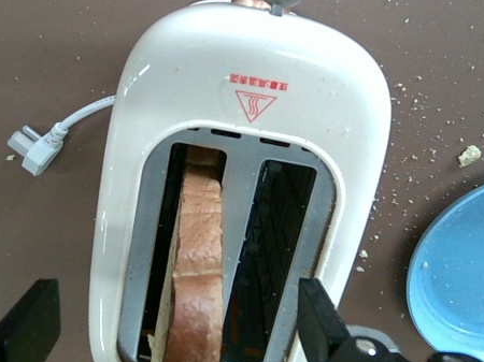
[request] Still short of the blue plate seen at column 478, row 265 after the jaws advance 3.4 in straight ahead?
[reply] Yes.
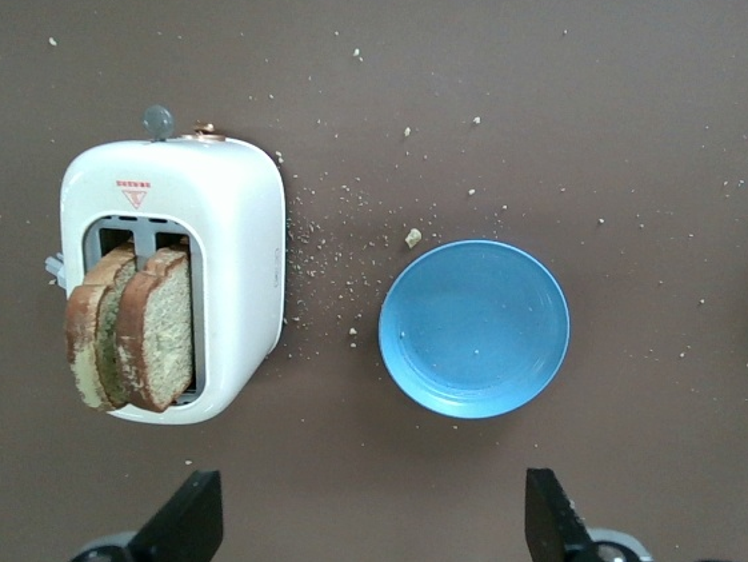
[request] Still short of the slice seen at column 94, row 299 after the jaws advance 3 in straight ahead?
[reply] Yes.
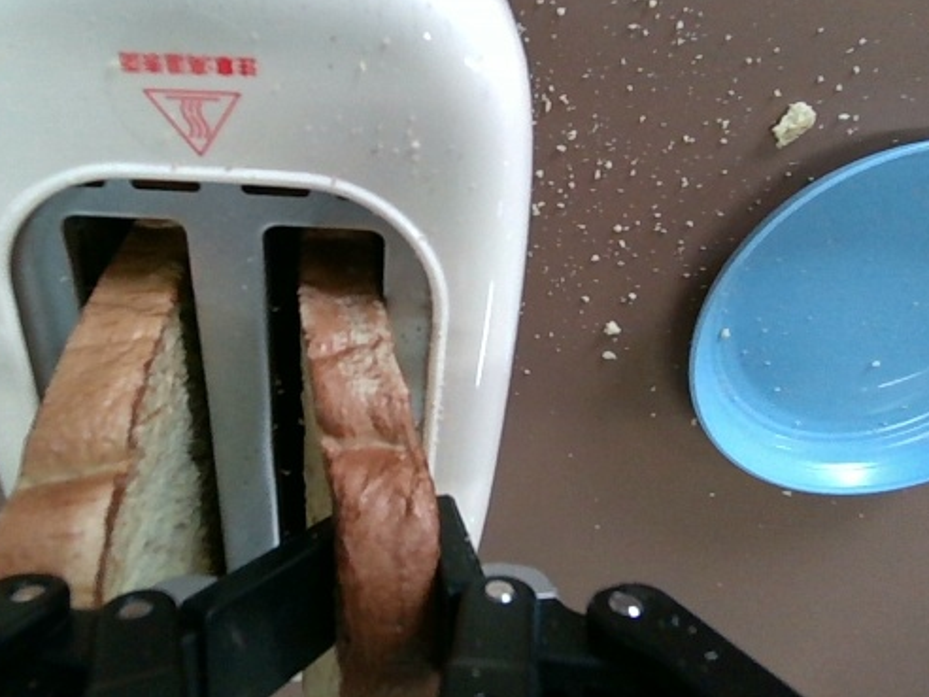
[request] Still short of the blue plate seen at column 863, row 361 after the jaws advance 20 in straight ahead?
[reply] No.
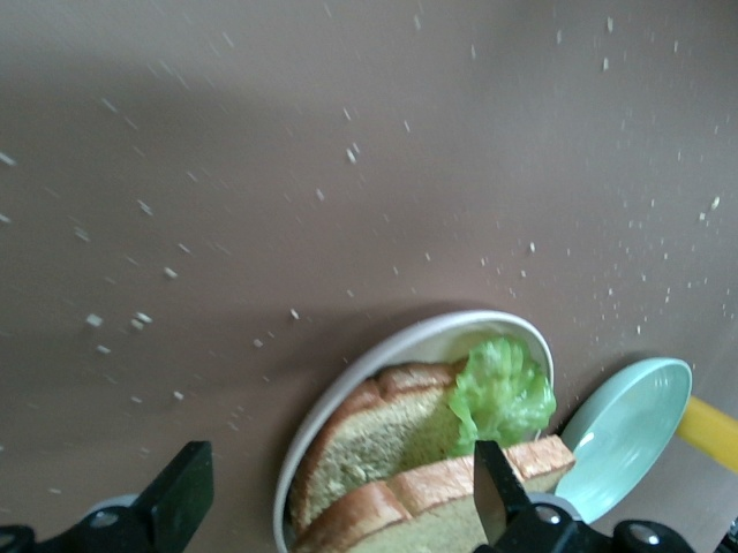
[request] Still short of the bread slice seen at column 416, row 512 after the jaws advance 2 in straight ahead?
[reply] No.
